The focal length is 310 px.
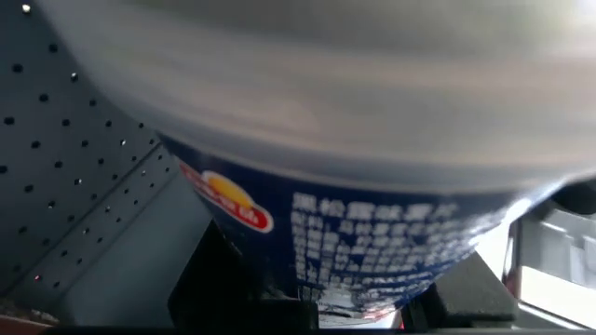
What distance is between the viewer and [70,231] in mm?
274

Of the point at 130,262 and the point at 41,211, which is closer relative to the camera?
the point at 41,211

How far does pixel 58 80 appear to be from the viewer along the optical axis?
21.4 centimetres

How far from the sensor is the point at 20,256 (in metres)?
0.242

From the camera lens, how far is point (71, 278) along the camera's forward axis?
0.945 ft

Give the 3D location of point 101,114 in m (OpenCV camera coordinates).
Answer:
(-0.163, -0.046, 0.254)

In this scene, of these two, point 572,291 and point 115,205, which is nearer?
point 115,205

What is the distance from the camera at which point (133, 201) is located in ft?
1.072

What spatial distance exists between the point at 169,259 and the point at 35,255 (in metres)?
0.106

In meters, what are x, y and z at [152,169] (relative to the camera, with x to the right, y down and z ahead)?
(-0.156, 0.000, 0.330)

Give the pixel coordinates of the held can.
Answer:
(373, 232)

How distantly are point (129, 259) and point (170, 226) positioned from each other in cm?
4.8

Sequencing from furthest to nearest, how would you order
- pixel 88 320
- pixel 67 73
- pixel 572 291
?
pixel 572 291
pixel 88 320
pixel 67 73

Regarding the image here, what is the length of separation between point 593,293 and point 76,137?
66.8 cm

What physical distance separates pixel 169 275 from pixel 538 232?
1.869 feet

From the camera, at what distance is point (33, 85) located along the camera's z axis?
0.202 m

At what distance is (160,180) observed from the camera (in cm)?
34.6

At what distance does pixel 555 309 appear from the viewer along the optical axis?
41.5cm
